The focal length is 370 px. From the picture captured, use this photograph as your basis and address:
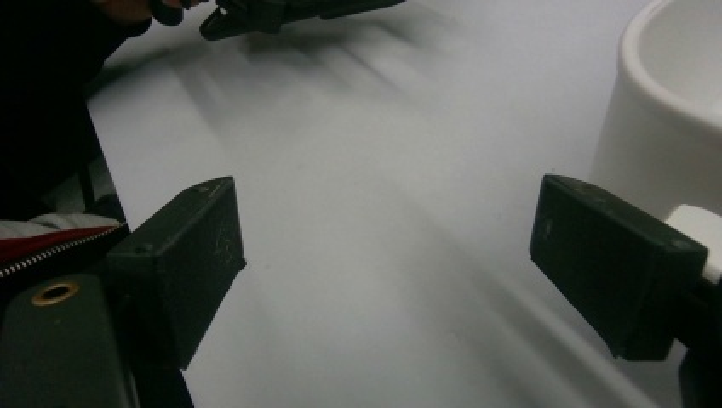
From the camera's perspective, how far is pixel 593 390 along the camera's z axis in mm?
120

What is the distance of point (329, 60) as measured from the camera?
0.26m

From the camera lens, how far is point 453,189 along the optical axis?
6.91 inches

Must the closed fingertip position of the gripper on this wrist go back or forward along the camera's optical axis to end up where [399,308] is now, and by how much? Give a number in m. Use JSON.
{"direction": "forward", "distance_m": 0.041}

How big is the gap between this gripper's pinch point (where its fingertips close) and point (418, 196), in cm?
7.1

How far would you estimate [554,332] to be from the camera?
5.19 inches

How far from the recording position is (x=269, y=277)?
0.18 m

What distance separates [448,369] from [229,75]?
0.859ft

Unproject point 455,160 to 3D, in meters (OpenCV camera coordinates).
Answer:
(0.048, -0.022, 0.184)

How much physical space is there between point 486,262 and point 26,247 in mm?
298

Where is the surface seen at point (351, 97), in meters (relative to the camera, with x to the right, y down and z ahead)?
(-0.005, -0.068, 0.232)

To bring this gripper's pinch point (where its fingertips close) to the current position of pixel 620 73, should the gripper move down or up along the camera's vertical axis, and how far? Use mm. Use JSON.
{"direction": "up", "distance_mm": 38}

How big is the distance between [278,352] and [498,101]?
0.543 feet

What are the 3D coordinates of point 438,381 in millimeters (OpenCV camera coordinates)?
(29, 65, 135)

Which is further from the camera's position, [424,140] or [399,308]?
[424,140]

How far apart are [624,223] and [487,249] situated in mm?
86

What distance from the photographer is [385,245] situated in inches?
6.71

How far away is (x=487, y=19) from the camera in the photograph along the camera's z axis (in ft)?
0.77

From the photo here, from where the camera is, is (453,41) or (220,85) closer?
(453,41)

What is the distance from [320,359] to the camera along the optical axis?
15.2 centimetres

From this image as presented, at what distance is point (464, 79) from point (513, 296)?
0.13 metres

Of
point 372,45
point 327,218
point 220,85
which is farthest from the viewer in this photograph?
point 220,85

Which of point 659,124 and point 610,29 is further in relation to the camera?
point 610,29

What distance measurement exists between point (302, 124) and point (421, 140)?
0.259 ft

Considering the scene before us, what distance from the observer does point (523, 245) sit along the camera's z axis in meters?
0.15

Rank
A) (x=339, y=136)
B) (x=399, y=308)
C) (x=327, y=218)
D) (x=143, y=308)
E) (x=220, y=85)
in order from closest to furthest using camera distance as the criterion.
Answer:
(x=143, y=308) → (x=399, y=308) → (x=327, y=218) → (x=339, y=136) → (x=220, y=85)

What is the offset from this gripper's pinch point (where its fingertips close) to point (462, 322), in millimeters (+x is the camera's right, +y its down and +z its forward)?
(31, 37, 31)
